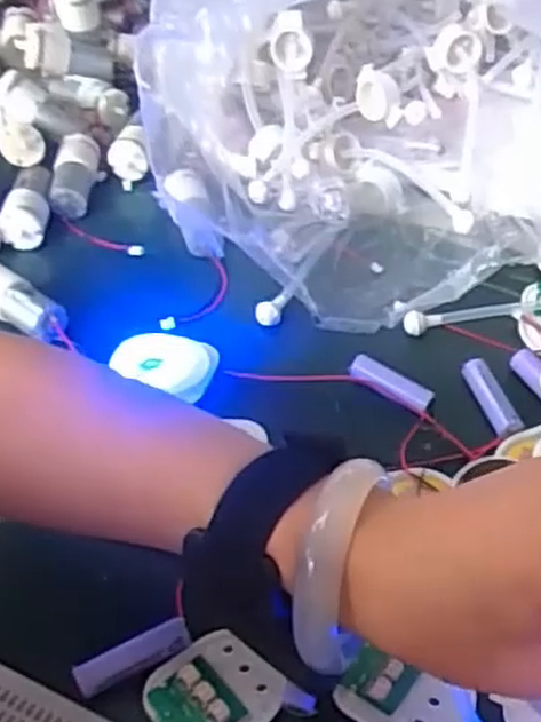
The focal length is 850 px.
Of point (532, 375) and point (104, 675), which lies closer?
point (104, 675)

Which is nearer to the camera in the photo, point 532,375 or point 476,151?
point 532,375

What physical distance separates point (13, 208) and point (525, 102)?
1.129 feet

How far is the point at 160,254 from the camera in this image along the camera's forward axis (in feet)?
1.844

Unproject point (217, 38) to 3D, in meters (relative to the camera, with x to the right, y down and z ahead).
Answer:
(-0.028, -0.187, 0.527)

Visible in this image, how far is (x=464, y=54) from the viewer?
1.936 ft

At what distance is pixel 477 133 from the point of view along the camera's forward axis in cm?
59.1

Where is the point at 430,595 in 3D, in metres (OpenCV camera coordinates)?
(0.046, 0.067, 0.232)

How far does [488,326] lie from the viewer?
501 mm

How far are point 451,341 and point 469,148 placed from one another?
6.29 inches

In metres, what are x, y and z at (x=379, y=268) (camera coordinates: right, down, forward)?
(0.069, -0.056, 0.534)

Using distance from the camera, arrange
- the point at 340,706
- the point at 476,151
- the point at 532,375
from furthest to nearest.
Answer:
the point at 476,151, the point at 532,375, the point at 340,706

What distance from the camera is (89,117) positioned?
0.653 m

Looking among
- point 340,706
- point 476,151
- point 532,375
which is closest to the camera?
point 340,706

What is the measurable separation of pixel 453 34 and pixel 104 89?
9.98 inches

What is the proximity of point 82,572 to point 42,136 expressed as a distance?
314mm

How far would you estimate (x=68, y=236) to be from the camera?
1.868 feet

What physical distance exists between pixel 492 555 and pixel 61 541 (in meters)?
0.255

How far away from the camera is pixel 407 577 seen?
236 mm

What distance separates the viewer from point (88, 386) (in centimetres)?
32.3

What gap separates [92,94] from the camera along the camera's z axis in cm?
65.8

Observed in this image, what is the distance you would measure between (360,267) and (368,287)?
0.016m
